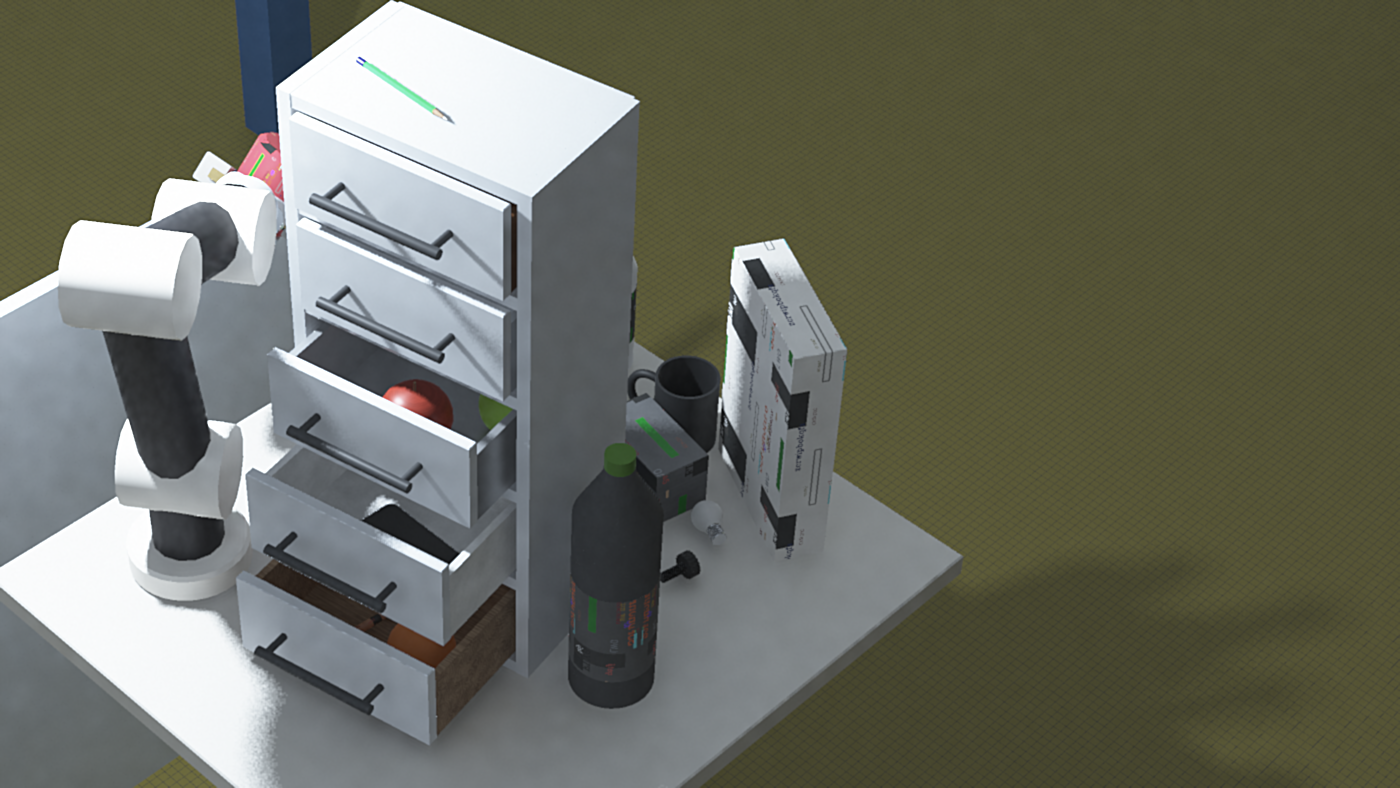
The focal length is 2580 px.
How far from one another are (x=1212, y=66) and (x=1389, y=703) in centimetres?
156.7

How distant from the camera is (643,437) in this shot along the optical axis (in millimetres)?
2786

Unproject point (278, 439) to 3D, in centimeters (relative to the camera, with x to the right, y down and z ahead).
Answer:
(-46.6, 5.0, 285.9)

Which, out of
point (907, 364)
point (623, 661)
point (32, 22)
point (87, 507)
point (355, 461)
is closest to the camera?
point (355, 461)

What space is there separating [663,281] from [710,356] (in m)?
0.200

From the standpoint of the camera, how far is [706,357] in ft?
13.596

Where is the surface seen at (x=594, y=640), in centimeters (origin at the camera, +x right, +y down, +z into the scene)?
(-10.3, 24.1, 253.1)

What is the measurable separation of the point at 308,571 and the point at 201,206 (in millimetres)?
404

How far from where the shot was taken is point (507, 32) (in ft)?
15.730

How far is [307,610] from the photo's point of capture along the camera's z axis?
251.2cm

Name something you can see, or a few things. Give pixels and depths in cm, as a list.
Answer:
- bottle (614, 584): 247.3 cm
- bulb (709, 520): 276.1 cm

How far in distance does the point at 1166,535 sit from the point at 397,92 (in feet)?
6.305

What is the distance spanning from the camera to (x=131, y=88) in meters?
4.605

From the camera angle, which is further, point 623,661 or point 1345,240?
point 1345,240

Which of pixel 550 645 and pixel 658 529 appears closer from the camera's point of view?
pixel 658 529

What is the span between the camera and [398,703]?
2.512 meters

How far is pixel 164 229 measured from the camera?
96.06 inches

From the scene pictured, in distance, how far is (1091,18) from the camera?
4.927 m
